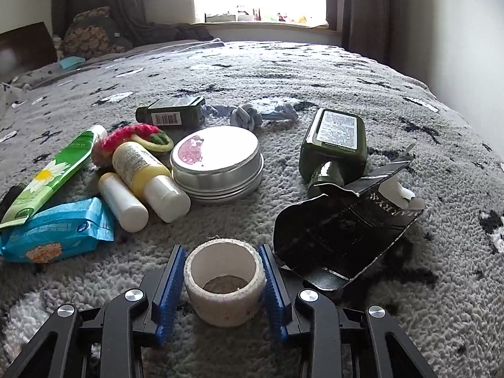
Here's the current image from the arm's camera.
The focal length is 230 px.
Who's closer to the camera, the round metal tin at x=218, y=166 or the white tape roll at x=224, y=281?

That would be the white tape roll.

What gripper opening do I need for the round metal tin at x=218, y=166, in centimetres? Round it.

I'd put it at 6 centimetres.

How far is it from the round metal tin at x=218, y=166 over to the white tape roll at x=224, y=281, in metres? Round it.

I get 0.07 metres.

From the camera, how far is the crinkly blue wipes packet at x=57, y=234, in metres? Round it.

It's about 0.12 metres away.

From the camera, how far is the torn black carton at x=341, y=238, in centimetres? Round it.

It's roughly 12 centimetres from the lens.

